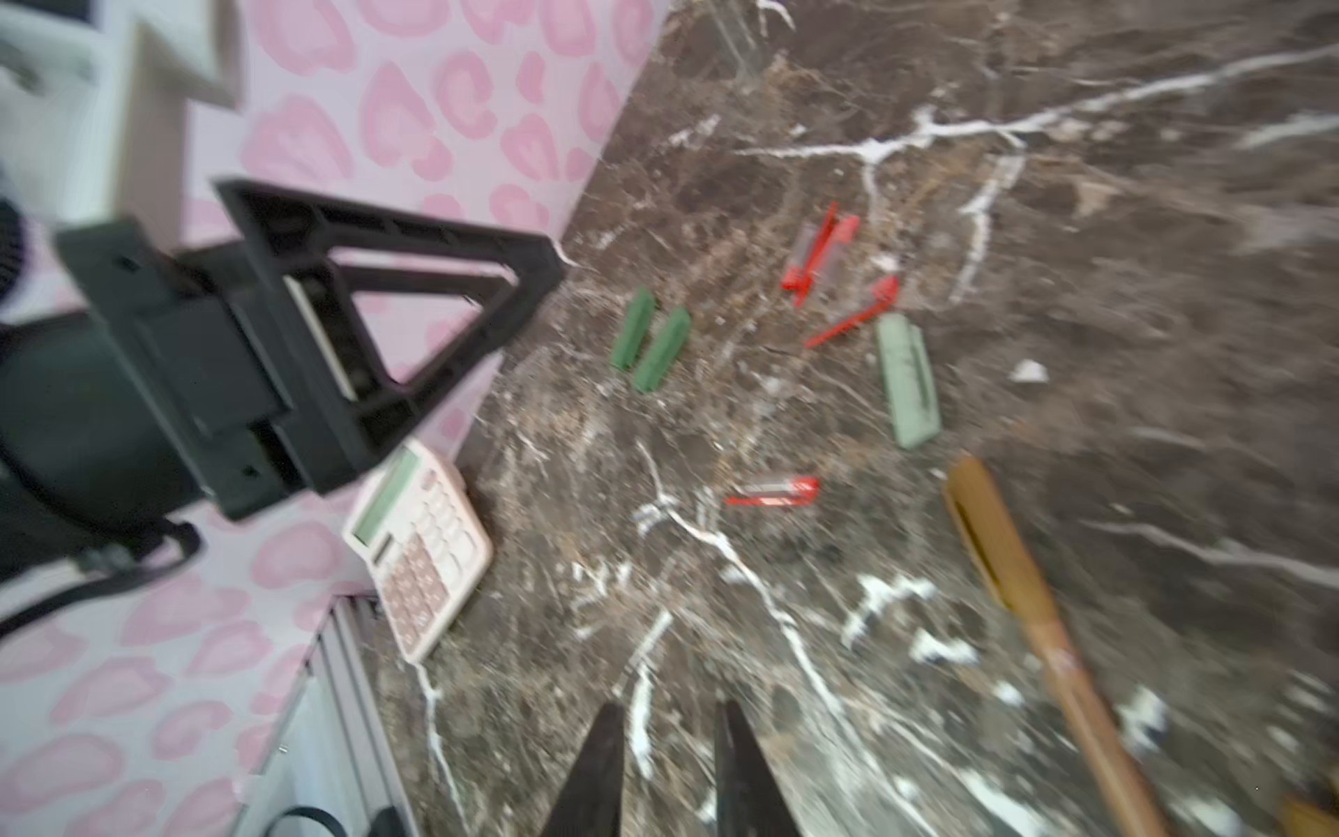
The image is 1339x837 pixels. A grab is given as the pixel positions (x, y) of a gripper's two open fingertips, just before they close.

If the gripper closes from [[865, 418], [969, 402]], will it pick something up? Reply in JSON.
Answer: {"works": true}

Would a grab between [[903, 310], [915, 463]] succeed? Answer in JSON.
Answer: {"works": true}

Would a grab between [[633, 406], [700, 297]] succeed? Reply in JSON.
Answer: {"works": true}

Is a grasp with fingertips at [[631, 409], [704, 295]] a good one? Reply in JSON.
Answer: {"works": true}

